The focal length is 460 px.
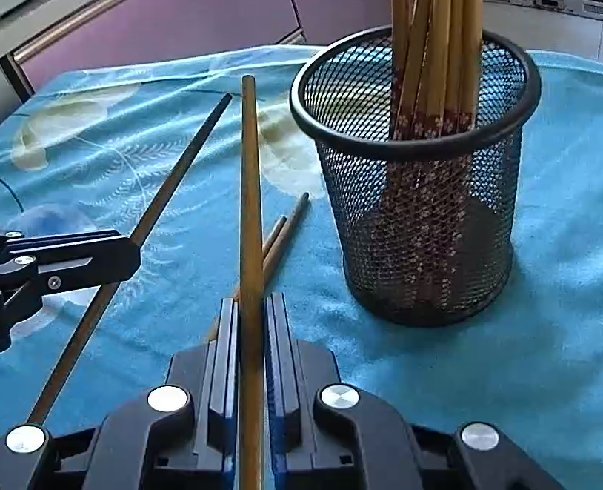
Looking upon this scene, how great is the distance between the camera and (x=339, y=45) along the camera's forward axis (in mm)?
174

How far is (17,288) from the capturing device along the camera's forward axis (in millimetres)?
119

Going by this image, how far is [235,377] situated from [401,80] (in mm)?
139

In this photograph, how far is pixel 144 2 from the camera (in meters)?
0.785

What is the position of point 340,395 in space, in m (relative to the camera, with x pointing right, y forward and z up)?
(0.008, 0.082, -0.028)

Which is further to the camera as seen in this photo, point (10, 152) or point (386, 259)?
point (10, 152)

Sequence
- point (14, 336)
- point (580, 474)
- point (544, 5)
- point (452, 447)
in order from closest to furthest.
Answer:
1. point (452, 447)
2. point (580, 474)
3. point (14, 336)
4. point (544, 5)

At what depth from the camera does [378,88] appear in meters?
0.184

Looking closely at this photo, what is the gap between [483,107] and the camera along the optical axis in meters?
0.164

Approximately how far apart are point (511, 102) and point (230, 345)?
12.7 cm

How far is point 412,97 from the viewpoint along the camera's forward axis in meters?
0.170

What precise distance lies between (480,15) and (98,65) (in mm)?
807

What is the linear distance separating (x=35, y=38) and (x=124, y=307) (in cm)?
69.0

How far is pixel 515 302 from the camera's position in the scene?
7.31 inches

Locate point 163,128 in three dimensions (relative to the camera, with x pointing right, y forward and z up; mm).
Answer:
(-113, 353, 95)

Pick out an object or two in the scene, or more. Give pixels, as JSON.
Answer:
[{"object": "black mesh cup", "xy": [421, 191]}, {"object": "lighter chopstick", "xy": [250, 191]}]

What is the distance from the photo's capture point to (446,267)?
168 millimetres

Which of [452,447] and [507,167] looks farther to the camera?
[507,167]
